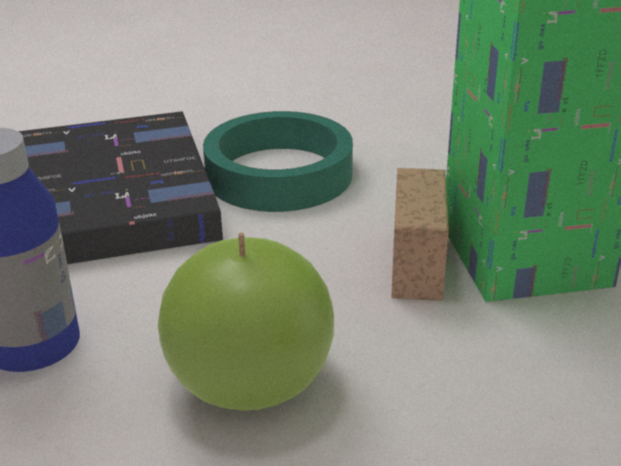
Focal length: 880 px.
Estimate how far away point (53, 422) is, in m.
0.38
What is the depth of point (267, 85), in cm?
70.4
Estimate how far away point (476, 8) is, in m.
0.42
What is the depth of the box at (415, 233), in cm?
43.2
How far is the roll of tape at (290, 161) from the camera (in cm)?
54.7
